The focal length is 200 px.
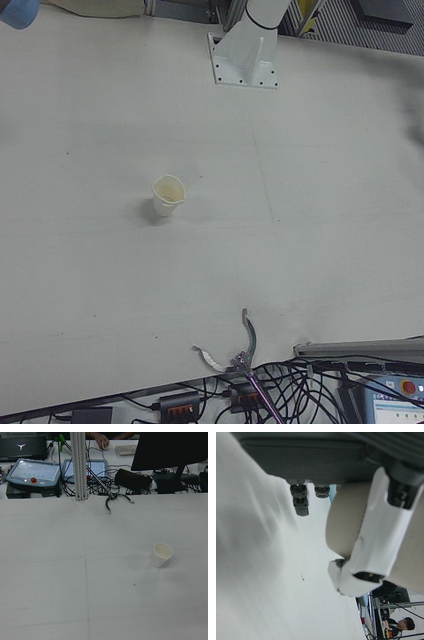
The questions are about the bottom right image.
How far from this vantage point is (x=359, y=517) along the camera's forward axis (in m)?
0.098

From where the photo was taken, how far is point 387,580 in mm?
106

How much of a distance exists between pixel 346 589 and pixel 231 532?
4.66 inches

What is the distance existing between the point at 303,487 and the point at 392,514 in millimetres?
98

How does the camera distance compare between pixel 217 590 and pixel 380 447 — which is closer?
pixel 380 447

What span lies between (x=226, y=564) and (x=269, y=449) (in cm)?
11.8

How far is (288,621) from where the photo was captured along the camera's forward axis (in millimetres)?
243

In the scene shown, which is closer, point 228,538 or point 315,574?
point 228,538

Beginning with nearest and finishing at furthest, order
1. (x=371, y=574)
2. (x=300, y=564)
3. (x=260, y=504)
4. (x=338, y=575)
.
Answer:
(x=371, y=574) < (x=338, y=575) < (x=260, y=504) < (x=300, y=564)

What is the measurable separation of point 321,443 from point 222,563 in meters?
0.129

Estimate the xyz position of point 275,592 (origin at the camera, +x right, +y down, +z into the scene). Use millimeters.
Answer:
(-50, 64, 225)

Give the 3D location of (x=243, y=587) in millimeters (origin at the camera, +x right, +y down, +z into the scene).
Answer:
(-68, 46, 180)

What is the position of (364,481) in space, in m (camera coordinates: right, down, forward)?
(0.022, -0.027, 0.100)

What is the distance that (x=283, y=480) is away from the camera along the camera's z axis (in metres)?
0.294

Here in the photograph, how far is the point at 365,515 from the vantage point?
0.086 meters

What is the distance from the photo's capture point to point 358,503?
0.099 metres

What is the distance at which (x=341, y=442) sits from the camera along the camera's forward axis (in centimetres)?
7.5

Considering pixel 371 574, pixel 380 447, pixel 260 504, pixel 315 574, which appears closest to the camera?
pixel 380 447

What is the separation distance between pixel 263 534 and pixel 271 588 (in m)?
0.060

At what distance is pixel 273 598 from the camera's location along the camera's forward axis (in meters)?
0.221

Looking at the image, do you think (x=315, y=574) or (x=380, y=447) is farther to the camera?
(x=315, y=574)

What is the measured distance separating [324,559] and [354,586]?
0.323 meters

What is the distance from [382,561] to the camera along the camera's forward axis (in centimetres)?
8.5
